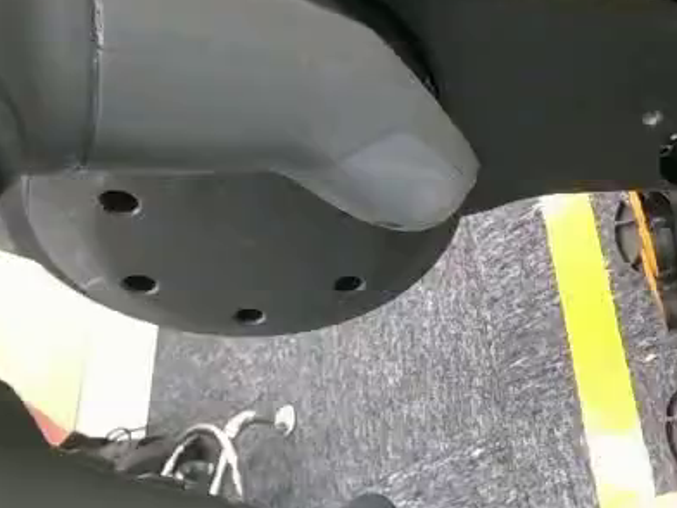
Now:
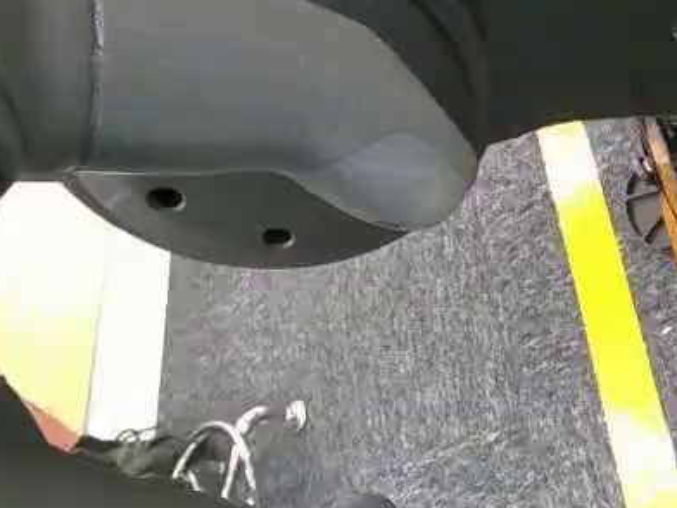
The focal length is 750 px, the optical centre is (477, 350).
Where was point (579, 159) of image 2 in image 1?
hidden
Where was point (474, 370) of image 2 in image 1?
[461, 386]
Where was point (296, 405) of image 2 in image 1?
[285, 410]
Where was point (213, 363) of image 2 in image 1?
[204, 363]
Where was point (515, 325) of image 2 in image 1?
[503, 343]
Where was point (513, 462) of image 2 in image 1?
[496, 479]
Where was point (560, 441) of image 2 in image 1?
[543, 461]
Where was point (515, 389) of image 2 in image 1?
[501, 407]
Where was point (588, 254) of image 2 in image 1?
[576, 277]
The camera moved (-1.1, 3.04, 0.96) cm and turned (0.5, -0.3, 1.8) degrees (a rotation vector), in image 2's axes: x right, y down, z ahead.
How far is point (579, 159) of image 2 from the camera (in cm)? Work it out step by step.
Match in image 1: hidden, so can't triangulate
Estimated depth ~ 95.1 cm
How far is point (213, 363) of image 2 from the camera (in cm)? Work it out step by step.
Match in image 1: (204, 363)
Lens distortion: small
Without the rotation = (204, 363) rotated by (-0.5, 0.3, -1.8) degrees = (209, 378)
Parallax in y = 378 - 363 = 15 px
Pixels from centre = 378 - 350 = 28 px
Depth = (focal length * move down - pixels from centre * move ahead) / parallax = (750 * 3.04 - 28 * 0.96) / 15 = (2280 - 26.88) / 15 = 2253.12 / 15 = 150.2 cm
